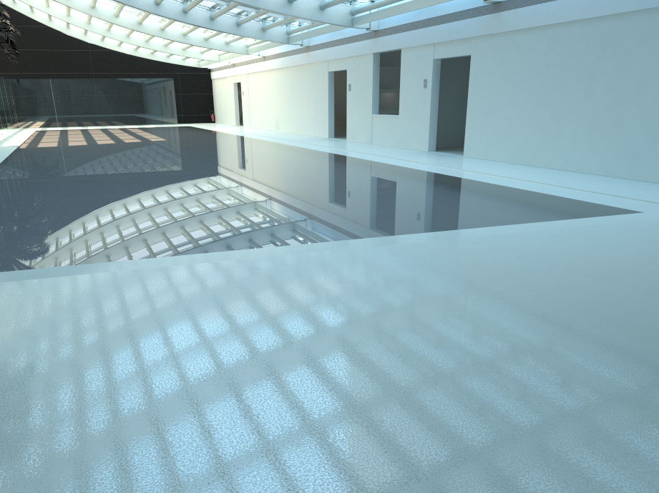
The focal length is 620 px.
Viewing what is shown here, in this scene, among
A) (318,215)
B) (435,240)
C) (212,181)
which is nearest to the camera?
(435,240)

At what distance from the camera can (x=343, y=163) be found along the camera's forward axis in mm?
15519

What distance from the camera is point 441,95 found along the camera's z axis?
61.8 feet

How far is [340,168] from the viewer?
14400 millimetres

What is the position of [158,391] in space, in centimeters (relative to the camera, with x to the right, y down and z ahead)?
(-88, 74, 311)

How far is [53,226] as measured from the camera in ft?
26.1

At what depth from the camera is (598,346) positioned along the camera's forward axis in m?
3.70

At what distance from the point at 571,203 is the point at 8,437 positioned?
27.3 feet

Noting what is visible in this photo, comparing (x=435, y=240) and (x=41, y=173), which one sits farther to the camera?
(x=41, y=173)

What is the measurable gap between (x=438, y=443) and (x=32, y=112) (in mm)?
40755

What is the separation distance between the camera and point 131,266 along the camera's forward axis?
19.1 feet

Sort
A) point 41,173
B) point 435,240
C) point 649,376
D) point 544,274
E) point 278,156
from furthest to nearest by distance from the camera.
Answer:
point 278,156, point 41,173, point 435,240, point 544,274, point 649,376

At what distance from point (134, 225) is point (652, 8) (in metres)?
8.89

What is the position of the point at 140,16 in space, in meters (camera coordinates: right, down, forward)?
(-8.12, -9.69, 29.06)

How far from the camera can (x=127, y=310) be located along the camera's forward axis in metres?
4.44

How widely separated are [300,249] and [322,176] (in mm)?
6506

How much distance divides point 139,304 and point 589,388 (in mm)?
3109

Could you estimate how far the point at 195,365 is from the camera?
3.45 m

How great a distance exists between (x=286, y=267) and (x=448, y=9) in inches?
502

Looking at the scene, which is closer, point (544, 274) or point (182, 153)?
point (544, 274)

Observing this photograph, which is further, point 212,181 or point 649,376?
point 212,181

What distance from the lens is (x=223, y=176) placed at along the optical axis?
1306 cm

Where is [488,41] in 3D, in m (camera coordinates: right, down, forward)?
(3.52, -4.45, 15.14)
